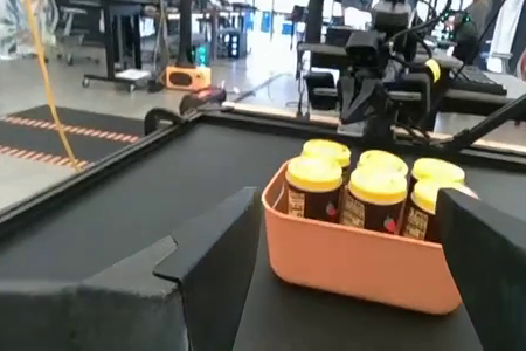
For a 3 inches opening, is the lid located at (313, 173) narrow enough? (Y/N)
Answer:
Y
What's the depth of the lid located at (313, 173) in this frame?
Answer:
32.6 centimeters
